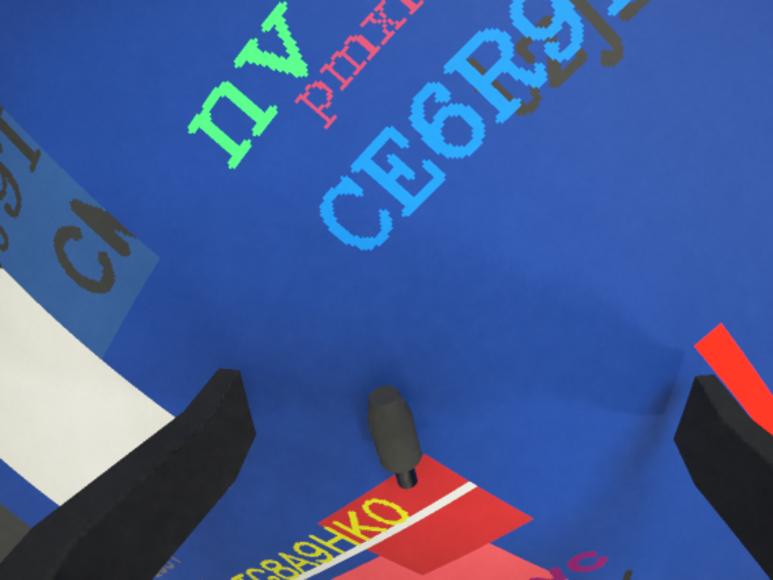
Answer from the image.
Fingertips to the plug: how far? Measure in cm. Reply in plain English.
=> 1.8 cm away.
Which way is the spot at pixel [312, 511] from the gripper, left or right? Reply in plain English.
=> That's left.
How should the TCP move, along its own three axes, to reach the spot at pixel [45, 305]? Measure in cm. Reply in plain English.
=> You'd move 11.8 cm left, 2.1 cm up and 0.5 cm forward.
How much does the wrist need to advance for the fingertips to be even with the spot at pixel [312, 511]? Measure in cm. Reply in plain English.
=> About 0.9 cm, forward only.
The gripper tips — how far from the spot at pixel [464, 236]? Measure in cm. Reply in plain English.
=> Approximately 4.3 cm.
